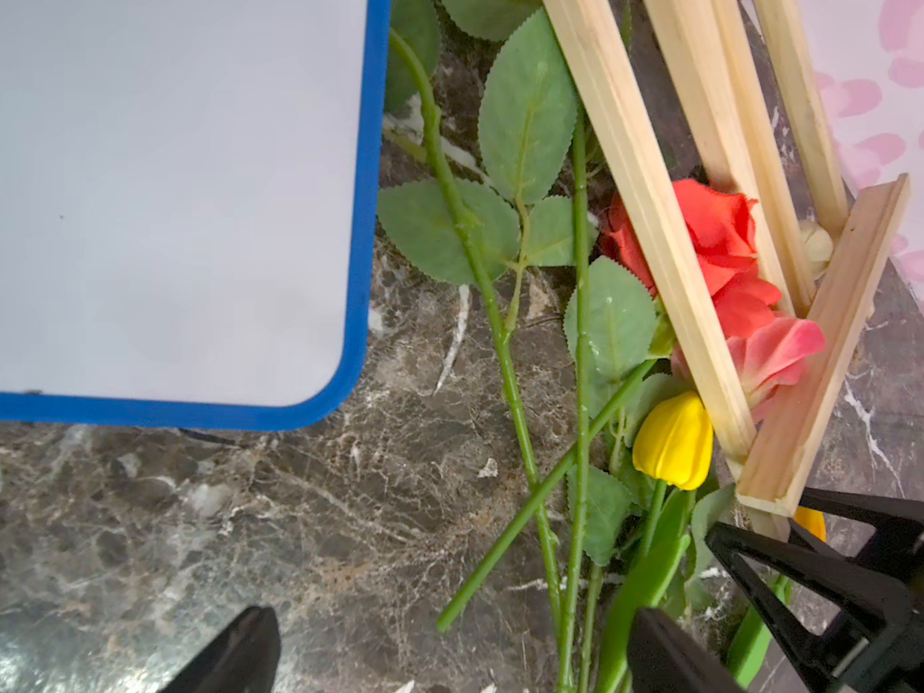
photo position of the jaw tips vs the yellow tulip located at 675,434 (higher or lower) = lower
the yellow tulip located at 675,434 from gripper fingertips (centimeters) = 15.7
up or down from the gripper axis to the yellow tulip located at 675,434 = down
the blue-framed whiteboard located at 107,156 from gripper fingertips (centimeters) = 12.1
